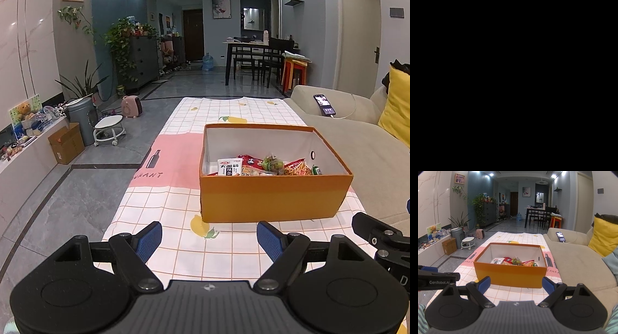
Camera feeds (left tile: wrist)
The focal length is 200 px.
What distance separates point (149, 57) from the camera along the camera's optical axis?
3.190 meters

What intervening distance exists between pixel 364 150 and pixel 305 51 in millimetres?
2677

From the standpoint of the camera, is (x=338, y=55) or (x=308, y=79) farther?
(x=308, y=79)

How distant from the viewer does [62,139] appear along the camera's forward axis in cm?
129.3

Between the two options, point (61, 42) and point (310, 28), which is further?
point (310, 28)

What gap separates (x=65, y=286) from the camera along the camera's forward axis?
0.047 m

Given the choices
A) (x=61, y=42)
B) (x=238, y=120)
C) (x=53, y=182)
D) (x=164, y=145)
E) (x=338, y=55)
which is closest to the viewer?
(x=164, y=145)

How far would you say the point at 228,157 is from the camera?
54.7 cm

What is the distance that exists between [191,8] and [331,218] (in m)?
6.113

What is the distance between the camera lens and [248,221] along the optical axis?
0.382 meters

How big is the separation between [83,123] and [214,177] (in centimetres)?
160.4

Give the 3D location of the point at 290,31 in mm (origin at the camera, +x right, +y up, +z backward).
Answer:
(1547, 2510, -2883)

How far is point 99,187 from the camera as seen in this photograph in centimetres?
112.4

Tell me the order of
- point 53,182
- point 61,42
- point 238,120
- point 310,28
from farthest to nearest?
1. point 310,28
2. point 61,42
3. point 53,182
4. point 238,120

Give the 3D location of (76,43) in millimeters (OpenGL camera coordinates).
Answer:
(-1446, 1403, -1638)

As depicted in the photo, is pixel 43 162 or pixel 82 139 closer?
pixel 43 162

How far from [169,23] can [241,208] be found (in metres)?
5.951

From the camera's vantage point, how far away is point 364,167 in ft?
1.734

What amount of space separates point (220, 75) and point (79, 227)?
391.6 centimetres

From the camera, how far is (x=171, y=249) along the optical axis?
0.342 metres

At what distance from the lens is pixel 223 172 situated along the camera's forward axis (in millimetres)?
467

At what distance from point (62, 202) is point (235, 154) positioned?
1099mm

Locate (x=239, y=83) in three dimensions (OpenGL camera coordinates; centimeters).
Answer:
(58.4, 146.2, -333.4)
